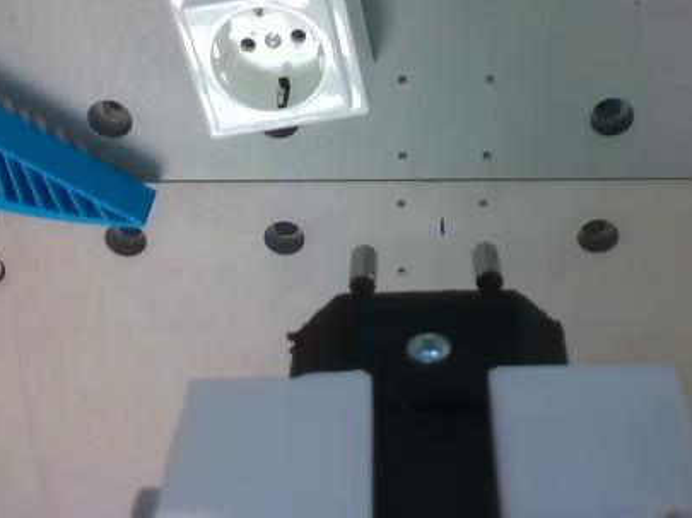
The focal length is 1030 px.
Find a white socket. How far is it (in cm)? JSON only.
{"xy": [267, 9], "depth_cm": 36.8}
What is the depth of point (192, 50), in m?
0.367
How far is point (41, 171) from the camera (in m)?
0.411
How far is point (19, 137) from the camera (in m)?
0.418
